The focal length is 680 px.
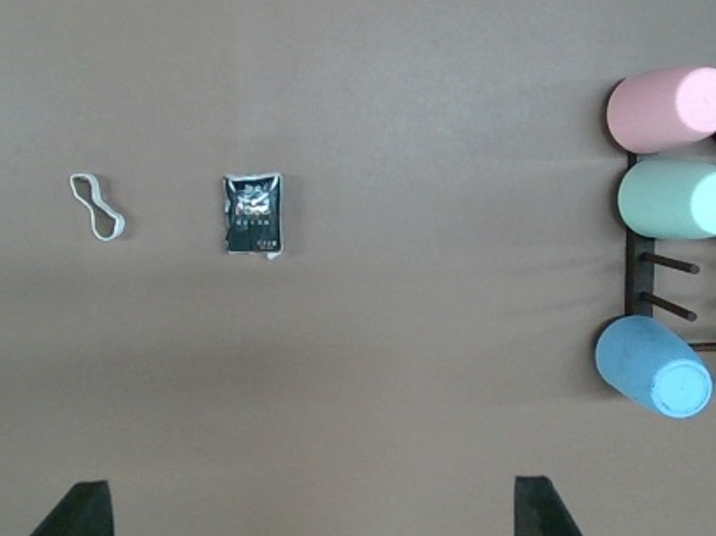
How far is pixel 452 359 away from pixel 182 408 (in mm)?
278

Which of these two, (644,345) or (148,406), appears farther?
(148,406)

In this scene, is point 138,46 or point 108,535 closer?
point 108,535

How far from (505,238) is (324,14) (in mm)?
278

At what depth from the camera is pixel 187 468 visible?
70.2 cm

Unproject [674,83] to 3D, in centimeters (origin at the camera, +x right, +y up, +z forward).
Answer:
(26.8, 15.6, 56.6)

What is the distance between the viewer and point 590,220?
2.204 feet

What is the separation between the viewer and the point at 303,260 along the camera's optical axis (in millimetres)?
674

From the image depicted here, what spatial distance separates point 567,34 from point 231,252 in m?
0.388

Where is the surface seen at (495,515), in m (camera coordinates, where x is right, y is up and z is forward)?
(0.143, -0.258, 0.716)

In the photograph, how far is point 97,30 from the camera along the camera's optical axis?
0.637 metres

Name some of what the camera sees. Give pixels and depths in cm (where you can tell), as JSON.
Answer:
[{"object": "beige rubber band", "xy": [99, 208]}, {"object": "black foil packet", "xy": [254, 217], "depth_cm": 64.6}]

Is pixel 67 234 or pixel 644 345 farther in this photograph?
pixel 67 234

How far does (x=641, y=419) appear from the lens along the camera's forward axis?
0.704m

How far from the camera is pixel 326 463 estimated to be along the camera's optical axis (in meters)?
0.704

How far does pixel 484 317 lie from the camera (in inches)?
26.95

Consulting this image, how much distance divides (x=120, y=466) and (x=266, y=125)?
0.377m

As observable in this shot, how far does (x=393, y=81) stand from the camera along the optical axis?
0.648 meters
